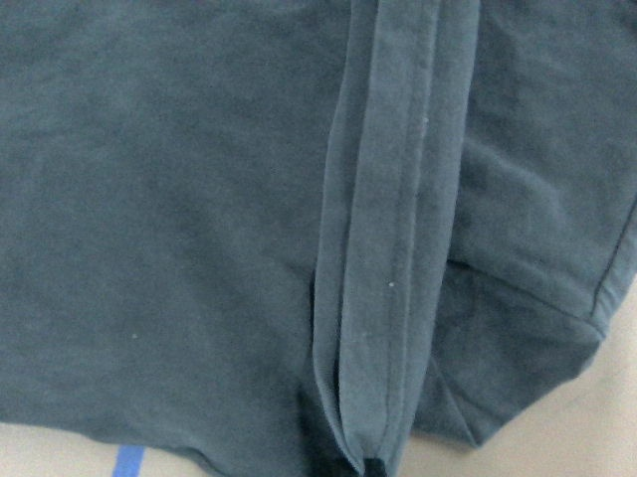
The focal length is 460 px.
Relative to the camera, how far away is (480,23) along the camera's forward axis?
0.593ft

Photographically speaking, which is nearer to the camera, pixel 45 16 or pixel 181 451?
pixel 181 451

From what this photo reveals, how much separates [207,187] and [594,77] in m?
0.155

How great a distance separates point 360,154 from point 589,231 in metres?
0.088

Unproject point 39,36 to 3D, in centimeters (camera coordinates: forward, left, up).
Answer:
(19.0, 11.6, 8.3)

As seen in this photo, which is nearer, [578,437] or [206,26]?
[578,437]

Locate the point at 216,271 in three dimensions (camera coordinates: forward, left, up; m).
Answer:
(0.171, 0.038, -0.013)

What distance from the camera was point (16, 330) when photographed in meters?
0.171

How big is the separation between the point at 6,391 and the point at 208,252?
0.092 m

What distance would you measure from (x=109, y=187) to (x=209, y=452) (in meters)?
0.106

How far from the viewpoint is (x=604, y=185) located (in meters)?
0.171

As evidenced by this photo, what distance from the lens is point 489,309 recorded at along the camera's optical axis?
0.549ft

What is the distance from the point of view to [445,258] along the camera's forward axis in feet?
0.541

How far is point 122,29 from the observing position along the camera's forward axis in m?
0.188

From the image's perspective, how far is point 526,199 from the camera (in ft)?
0.552

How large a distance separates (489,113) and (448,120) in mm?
20

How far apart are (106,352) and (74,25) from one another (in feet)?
0.439

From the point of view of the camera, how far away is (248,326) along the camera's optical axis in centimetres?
16.9

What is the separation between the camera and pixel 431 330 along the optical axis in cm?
16.3

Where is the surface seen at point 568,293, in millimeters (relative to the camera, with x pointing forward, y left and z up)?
(162, -87, -20)
